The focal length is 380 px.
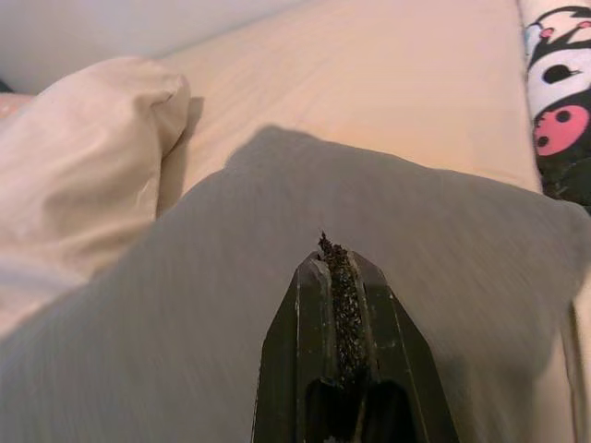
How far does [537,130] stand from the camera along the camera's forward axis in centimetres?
34.1

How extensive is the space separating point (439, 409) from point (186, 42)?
93.6cm

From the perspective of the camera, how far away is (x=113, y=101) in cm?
49.6

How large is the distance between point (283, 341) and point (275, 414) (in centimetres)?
1.5

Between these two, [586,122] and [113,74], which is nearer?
[586,122]

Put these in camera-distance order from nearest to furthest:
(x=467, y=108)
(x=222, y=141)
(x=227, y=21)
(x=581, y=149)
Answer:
(x=581, y=149), (x=467, y=108), (x=222, y=141), (x=227, y=21)

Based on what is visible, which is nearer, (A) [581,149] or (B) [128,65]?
(A) [581,149]

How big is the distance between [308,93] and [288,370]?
1.671 feet

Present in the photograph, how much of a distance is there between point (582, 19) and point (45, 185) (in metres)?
0.56

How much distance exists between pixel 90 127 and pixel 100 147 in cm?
4.3

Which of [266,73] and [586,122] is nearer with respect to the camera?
[586,122]

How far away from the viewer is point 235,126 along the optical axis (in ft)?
1.79

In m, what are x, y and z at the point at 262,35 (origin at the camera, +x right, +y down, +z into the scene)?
(-0.062, -0.370, 0.756)

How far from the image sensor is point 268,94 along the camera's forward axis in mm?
569

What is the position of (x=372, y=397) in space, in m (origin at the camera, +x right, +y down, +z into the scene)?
(0.014, 0.032, 0.066)

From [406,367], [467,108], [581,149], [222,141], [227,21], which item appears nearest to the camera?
[406,367]

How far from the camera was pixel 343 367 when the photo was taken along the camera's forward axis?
68mm

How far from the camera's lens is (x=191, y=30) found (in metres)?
0.83

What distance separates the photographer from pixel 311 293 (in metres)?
0.08

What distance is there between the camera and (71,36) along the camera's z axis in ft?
2.84

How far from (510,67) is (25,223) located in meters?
0.53

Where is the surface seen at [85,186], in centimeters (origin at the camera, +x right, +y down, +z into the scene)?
(-21.9, -3.3, 39.5)

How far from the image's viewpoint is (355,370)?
6.7 centimetres
